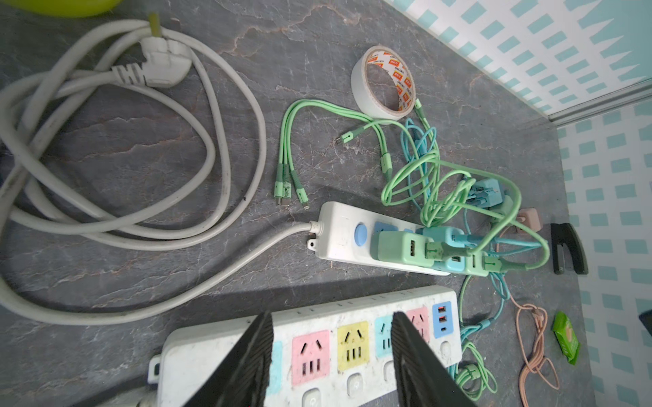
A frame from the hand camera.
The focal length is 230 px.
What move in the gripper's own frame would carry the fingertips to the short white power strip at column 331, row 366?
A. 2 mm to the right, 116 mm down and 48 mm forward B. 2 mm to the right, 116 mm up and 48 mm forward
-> A
